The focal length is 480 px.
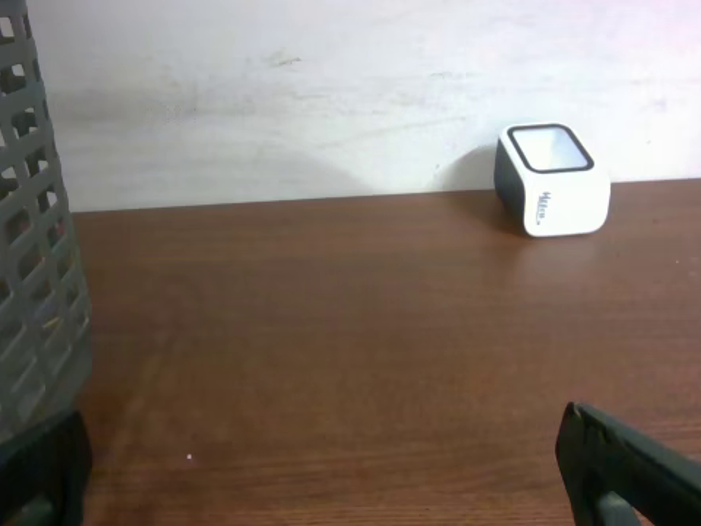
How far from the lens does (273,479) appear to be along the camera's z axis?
27.3 centimetres

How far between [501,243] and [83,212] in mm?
525

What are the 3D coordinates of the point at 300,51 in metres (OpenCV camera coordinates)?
(-0.058, -0.239, 0.534)

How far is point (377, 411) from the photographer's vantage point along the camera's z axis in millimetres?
316

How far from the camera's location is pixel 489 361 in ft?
1.161

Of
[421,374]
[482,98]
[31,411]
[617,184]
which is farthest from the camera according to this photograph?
[617,184]

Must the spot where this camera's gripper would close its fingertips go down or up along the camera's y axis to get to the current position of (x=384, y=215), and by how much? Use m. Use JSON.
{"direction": "up", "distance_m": 0.091}

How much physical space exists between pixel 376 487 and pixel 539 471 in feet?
0.310

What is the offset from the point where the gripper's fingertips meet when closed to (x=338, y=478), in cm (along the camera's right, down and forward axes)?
(-0.2, 9.1, 17.9)

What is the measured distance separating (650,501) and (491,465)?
0.228 metres

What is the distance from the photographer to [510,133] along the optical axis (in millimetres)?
545

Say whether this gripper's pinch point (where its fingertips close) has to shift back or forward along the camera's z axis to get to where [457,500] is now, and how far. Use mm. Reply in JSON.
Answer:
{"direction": "forward", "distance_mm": 166}

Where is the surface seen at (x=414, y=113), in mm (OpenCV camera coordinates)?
(76, -180, 575)

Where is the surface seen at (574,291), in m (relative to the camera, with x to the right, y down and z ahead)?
(0.197, 0.025, 0.426)

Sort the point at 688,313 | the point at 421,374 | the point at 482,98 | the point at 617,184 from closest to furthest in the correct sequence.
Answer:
the point at 421,374, the point at 688,313, the point at 482,98, the point at 617,184

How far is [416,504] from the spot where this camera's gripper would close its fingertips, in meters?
0.196

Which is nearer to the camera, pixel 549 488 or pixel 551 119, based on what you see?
pixel 549 488

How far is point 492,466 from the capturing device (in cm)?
27.8

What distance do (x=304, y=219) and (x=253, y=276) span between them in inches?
5.22

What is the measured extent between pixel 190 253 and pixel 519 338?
33.9cm

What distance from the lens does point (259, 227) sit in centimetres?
55.4

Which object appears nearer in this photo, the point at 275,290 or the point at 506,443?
the point at 506,443

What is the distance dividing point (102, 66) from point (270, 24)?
0.200m

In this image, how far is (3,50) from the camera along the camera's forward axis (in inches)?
8.72

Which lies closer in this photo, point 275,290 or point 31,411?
point 31,411

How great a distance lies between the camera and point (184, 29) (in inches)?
20.28

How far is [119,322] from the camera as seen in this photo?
0.404 m
